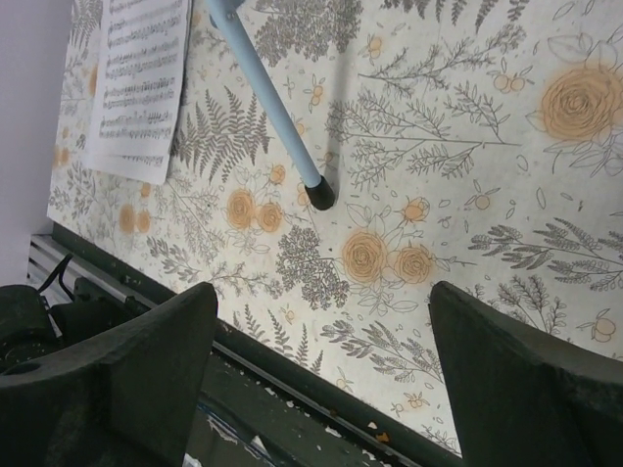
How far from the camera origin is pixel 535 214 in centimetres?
25.1

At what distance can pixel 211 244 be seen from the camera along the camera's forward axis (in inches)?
17.45

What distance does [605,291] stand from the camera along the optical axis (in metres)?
0.228

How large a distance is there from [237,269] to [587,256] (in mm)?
293

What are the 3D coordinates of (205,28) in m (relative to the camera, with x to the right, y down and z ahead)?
(-0.113, -0.219, 0.457)

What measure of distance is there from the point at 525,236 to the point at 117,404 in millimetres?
244

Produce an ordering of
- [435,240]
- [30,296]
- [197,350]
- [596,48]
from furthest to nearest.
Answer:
1. [30,296]
2. [435,240]
3. [596,48]
4. [197,350]

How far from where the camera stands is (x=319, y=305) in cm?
35.3

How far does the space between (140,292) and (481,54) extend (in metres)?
0.459

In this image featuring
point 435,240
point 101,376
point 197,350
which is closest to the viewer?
point 101,376

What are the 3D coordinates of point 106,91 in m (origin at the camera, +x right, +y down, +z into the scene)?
(-0.283, -0.196, 0.593)

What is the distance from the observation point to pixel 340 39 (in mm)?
346

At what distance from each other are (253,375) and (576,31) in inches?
14.36

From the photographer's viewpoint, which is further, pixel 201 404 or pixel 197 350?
pixel 201 404

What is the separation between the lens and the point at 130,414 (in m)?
0.085

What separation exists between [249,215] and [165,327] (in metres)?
0.309

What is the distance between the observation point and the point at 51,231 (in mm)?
770

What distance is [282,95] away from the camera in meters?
0.385

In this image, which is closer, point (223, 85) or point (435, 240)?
point (435, 240)

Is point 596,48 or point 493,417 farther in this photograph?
point 596,48

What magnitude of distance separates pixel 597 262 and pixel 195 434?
402 mm

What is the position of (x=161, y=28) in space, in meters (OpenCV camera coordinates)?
(-0.178, -0.243, 0.508)

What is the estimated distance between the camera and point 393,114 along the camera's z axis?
314 mm
